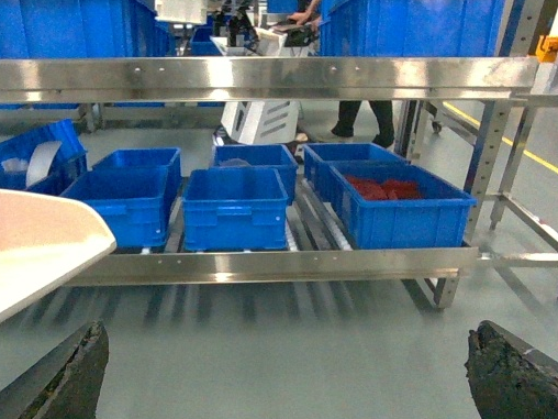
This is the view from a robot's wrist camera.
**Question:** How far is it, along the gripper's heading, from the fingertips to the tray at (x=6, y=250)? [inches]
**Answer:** 6.8

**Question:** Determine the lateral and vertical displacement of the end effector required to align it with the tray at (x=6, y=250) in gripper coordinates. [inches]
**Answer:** 6.7 to the left / 3.4 down

